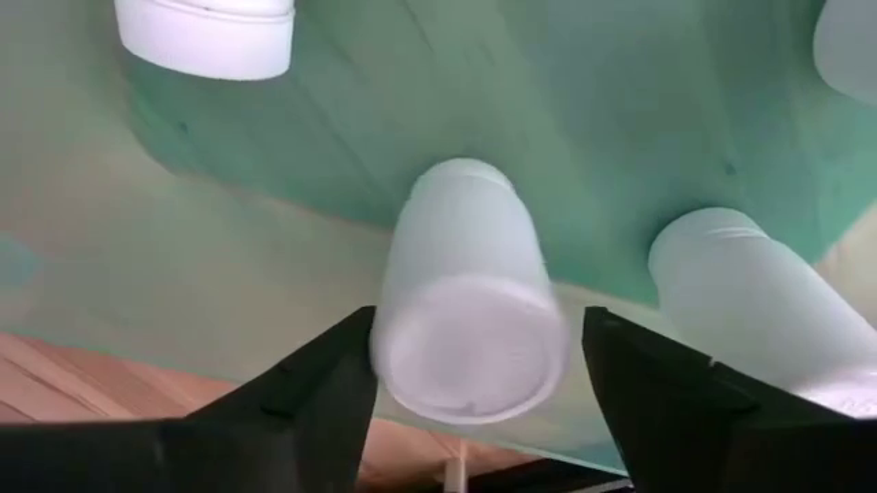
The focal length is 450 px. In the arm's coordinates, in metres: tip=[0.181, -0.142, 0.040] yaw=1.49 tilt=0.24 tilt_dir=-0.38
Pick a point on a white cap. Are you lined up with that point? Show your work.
White cap: at (211, 43)
Spot straight below the gripper: (489, 322)
Offset right in the picture: about -0.056 m
Offset up in the picture: about 0.062 m
Picture right, in the arm's axes = (cos(yaw), sin(yaw)) = (cos(1.49), sin(1.49)) = (0.081, 0.997)
Picture up, in the arm's axes = (-sin(yaw), cos(yaw)) = (-0.997, 0.081)
Move = offset right * picture right + offset up * picture up = -0.056 * (0.081, 0.997) + 0.062 * (-0.997, 0.081) = (-0.066, -0.051) m
Goal = tip + move = (0.181, -0.142) + (-0.066, -0.051) = (0.115, -0.193) m
Length of the move = sqrt((-0.066)^2 + (-0.051)^2) = 0.083 m
Lined up (within 0.02 m)? 0.083 >= 0.02, so no
